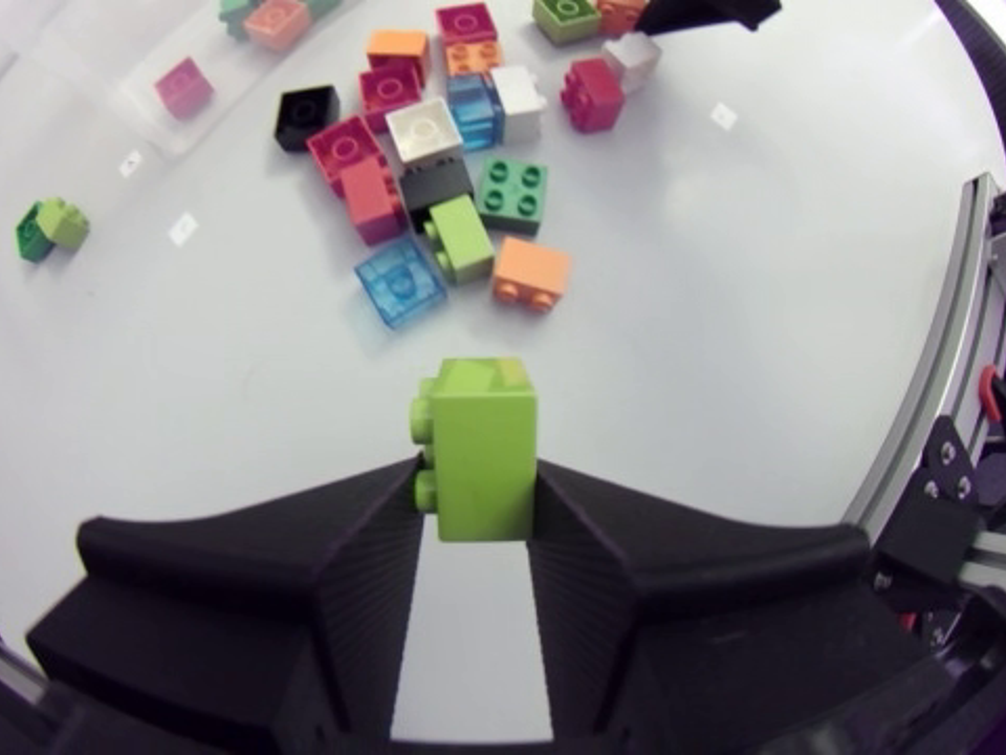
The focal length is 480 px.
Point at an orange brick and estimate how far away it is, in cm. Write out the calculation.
Pixel: (531, 265)
Endpoints: (495, 265), (565, 285)
Size in the image = sqrt((565 - 495)^2 + (285 - 265)^2) = 73 px
True size ≈ 3.2 cm
Depth = focal length * true size / size in the image = 480 * 3.2 / 73 = 21.0 cm
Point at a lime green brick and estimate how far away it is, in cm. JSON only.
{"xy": [564, 17], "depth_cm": 24.1}
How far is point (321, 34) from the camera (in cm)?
26.0
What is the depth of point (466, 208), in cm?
20.7
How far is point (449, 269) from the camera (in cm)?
21.0
